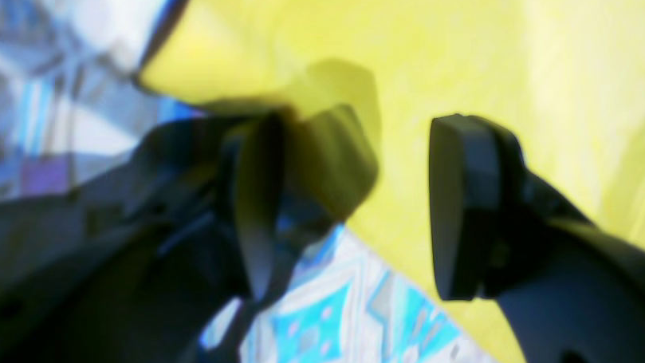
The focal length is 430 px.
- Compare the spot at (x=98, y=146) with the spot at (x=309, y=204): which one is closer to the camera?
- The spot at (x=98, y=146).
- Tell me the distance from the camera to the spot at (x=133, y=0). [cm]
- 9.1 centimetres.
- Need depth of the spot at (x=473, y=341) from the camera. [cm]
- 20.0 centimetres.
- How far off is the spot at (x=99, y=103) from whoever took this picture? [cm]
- 9.3 centimetres.
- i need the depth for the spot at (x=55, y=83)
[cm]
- 8.7 centimetres.
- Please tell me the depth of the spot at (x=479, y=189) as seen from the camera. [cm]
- 8.0 centimetres.
